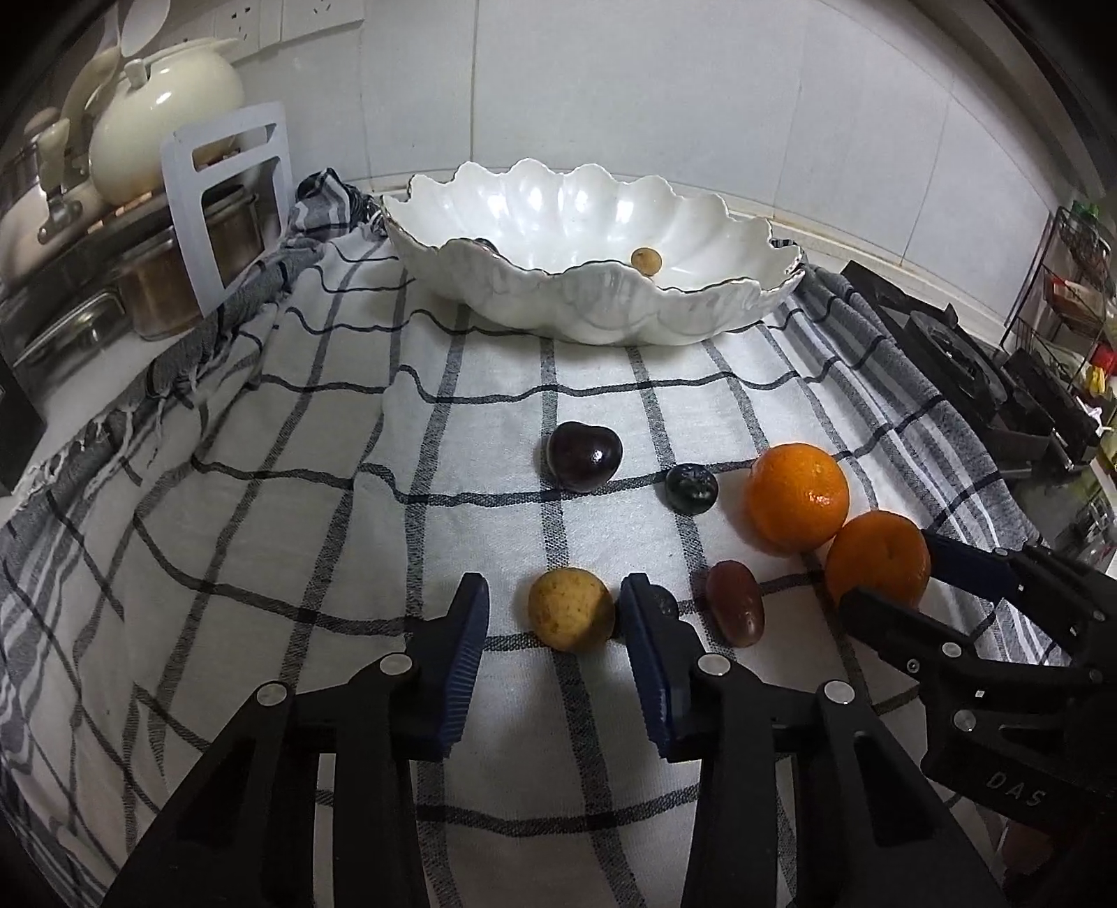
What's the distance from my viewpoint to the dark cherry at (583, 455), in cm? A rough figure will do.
16 centimetres
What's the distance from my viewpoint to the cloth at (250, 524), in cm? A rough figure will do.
15 centimetres
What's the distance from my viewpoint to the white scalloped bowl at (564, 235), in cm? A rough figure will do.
33 centimetres
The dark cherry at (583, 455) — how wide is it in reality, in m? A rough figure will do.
0.03 metres
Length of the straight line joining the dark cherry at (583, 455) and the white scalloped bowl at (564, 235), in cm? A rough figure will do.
27 centimetres
